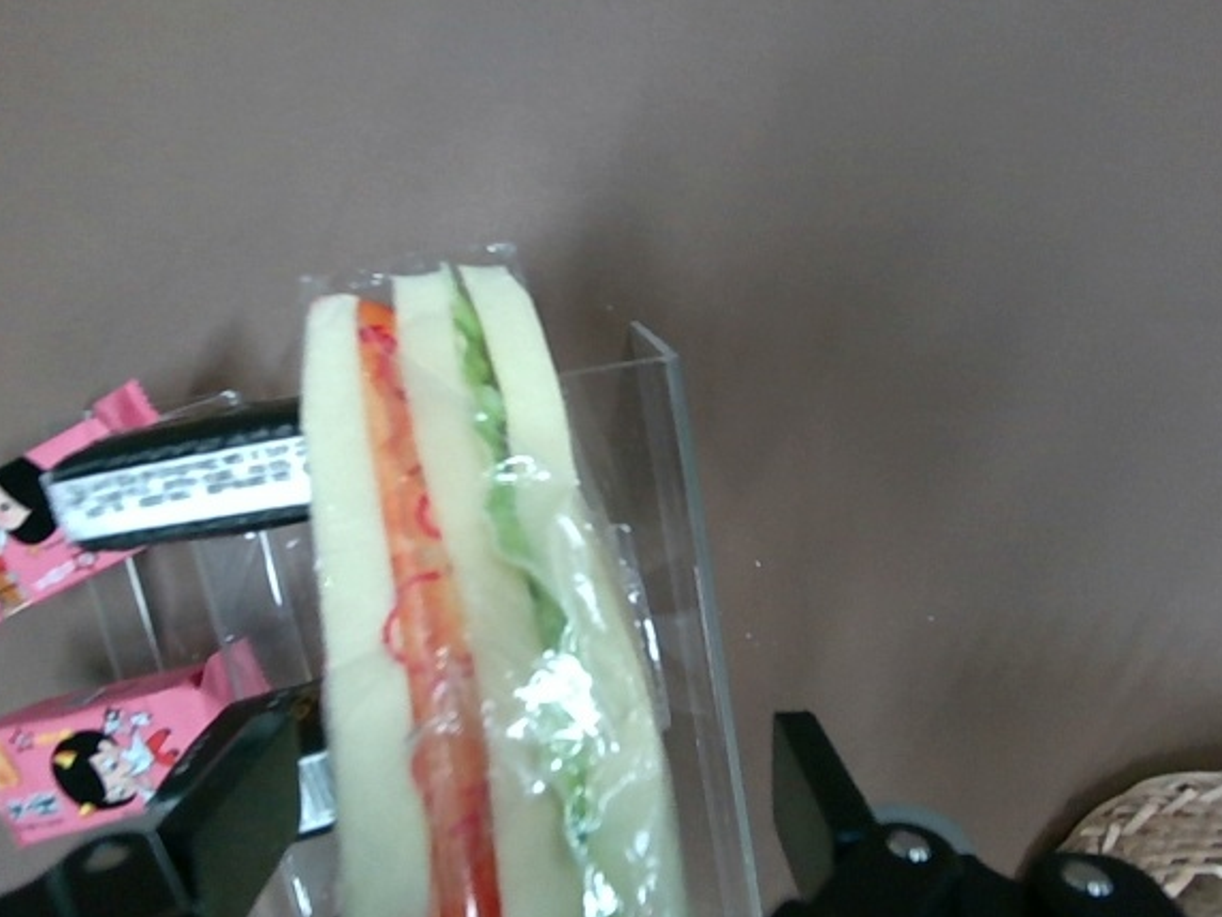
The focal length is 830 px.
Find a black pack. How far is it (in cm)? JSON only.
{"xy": [182, 477], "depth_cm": 20.7}
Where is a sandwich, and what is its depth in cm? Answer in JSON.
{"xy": [468, 655], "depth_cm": 13.4}
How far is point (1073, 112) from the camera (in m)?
0.319
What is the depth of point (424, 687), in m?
0.132
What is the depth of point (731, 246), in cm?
33.3
